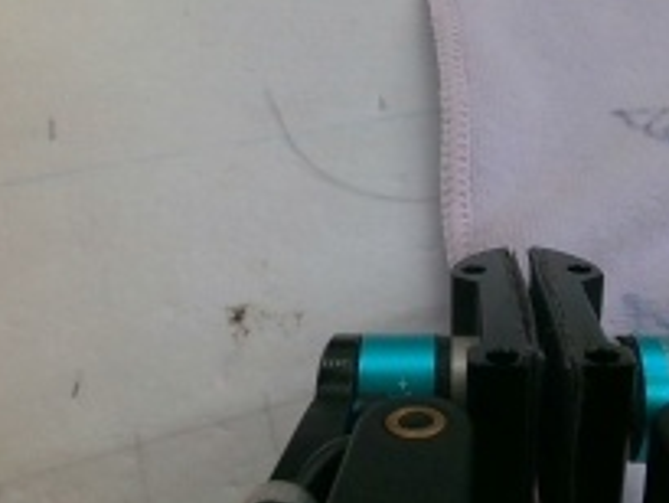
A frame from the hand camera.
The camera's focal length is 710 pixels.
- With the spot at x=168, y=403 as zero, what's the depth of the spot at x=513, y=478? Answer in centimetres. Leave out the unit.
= -4.0
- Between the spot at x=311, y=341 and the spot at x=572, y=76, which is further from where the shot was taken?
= spot at x=572, y=76
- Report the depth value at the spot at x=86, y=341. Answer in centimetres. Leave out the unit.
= 12.2
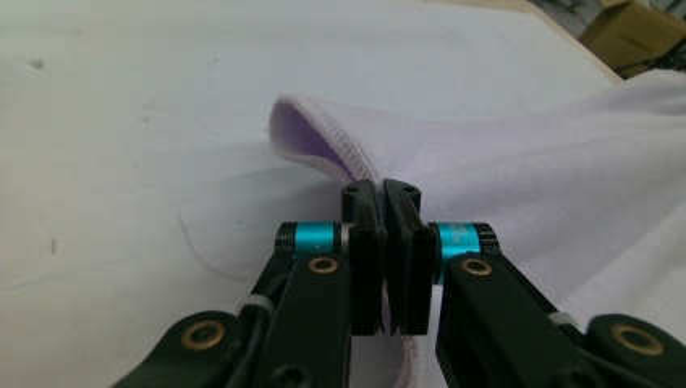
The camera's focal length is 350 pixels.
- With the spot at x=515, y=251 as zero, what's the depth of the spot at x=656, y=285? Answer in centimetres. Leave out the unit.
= 4.0
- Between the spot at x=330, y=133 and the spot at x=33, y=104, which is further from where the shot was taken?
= spot at x=33, y=104
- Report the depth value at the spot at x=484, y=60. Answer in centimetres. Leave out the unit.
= 32.9
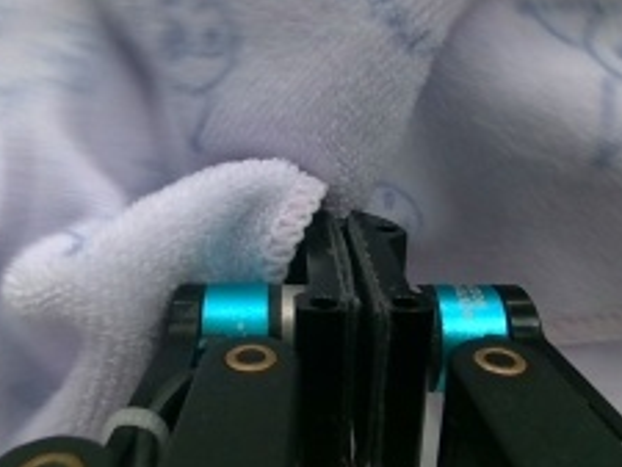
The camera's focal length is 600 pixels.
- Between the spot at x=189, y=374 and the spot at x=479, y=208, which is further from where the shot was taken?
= spot at x=479, y=208
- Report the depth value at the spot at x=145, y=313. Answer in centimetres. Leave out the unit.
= 8.9
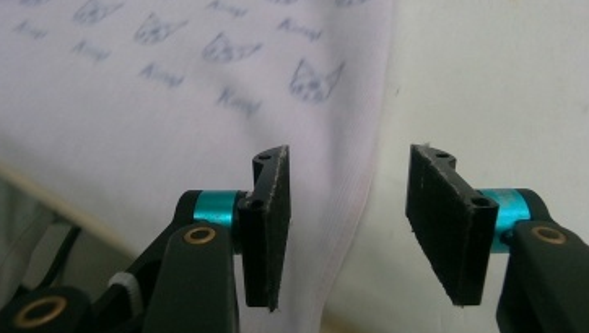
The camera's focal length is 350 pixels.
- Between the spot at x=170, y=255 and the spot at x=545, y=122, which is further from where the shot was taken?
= spot at x=545, y=122
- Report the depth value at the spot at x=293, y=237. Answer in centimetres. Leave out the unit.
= 12.3
